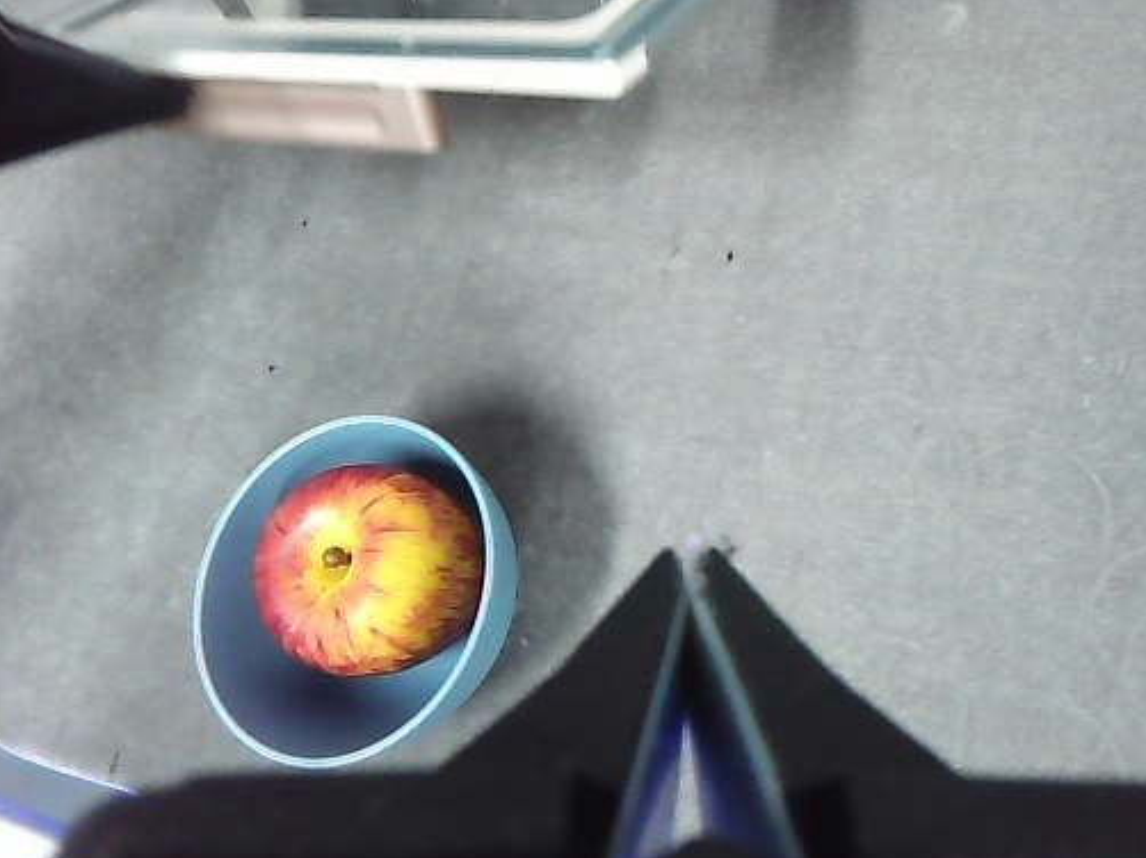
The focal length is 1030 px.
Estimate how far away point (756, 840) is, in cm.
8.5
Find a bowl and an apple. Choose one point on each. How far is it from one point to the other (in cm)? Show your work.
Bowl: pixel (302, 715), depth ~ 37.1 cm
Apple: pixel (368, 560), depth ~ 35.1 cm
Offset across the image ~ 6.6 cm
Depth offset = 37.1 - 35.1 = 2.0 cm
Straight-line distance = sqrt(offset across the image**2 + depth offset**2) = sqrt(6.6**2 + 2.0**2) = 6.9 cm
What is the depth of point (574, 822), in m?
0.059
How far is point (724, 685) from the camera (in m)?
0.095
